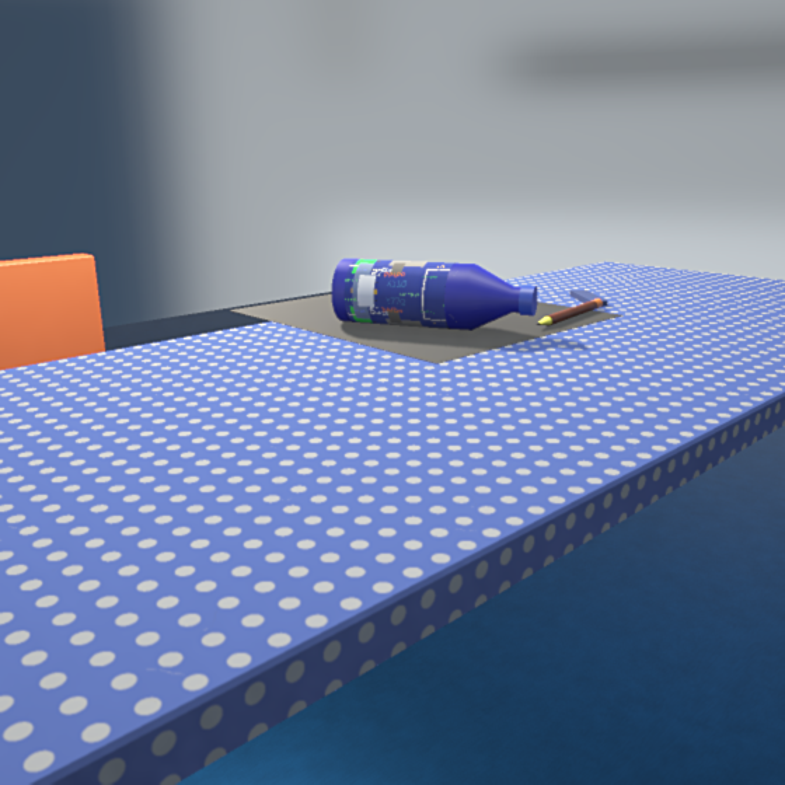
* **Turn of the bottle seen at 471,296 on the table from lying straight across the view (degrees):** 21°
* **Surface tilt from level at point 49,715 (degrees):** 0°
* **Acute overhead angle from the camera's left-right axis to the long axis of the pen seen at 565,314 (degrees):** 52°
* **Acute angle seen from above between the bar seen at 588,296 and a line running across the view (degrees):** 83°
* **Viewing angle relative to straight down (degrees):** 73°
